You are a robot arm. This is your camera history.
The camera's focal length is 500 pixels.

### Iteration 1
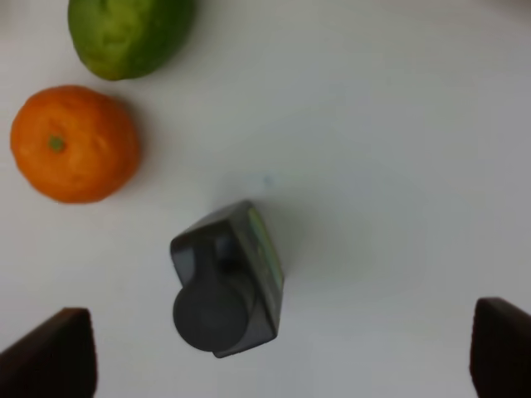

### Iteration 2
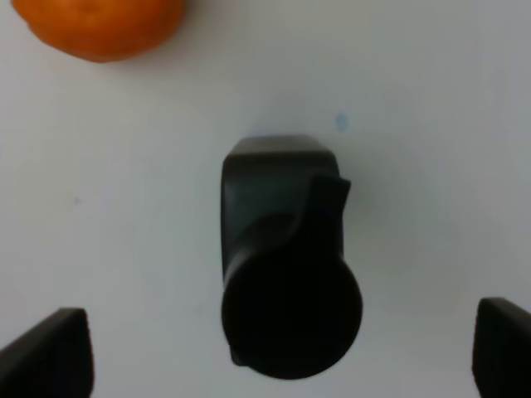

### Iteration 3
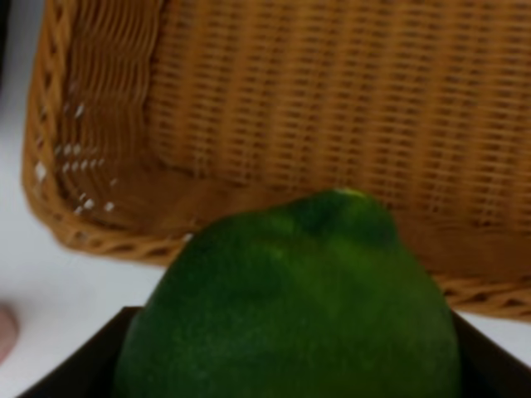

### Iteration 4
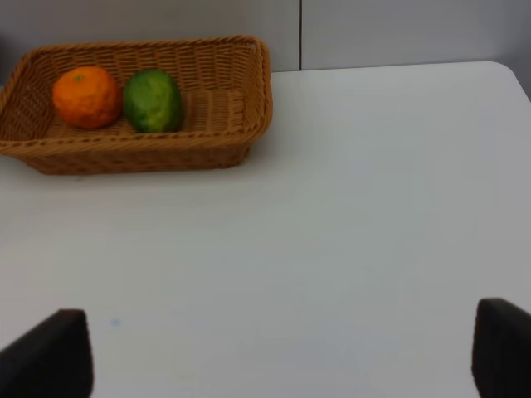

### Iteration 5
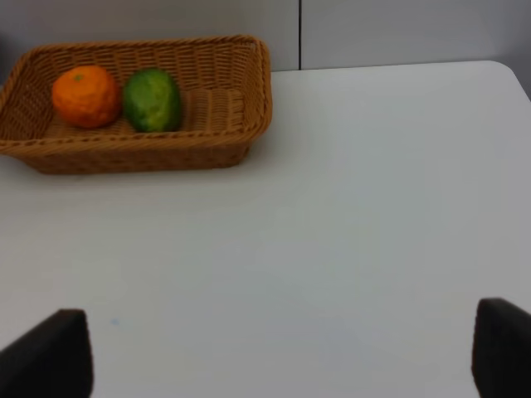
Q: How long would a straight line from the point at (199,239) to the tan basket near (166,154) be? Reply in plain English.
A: Roughly 95 millimetres.
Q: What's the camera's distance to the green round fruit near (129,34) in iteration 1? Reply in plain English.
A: Looks like 269 millimetres.
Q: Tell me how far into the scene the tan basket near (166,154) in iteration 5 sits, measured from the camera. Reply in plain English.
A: Somewhere near 497 millimetres.
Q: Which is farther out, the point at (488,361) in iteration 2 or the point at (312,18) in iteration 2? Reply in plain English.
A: Farther: the point at (312,18) in iteration 2
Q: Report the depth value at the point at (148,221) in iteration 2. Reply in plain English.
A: Its depth is about 233 millimetres.
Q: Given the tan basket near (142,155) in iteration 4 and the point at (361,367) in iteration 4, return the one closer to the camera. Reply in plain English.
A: The point at (361,367) in iteration 4, by the look of it.
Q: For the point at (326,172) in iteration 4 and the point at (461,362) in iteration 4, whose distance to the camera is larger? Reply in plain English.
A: The point at (326,172) in iteration 4 is deeper.
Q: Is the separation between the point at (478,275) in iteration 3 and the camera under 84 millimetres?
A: no
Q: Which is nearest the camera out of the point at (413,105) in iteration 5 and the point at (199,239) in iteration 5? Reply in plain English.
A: I'd say the point at (199,239) in iteration 5.
